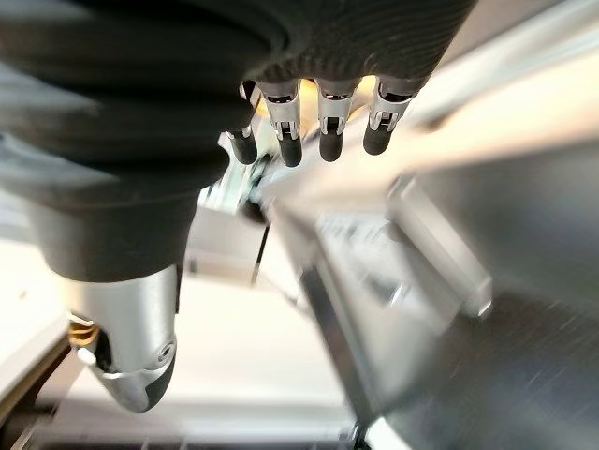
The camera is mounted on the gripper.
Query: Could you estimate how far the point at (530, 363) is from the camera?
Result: 19.3 cm
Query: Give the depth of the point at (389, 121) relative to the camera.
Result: 14.1 cm
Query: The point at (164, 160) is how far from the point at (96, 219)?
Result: 1.9 cm
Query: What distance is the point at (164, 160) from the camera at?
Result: 6.2 cm
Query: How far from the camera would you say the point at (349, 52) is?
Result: 7.4 cm
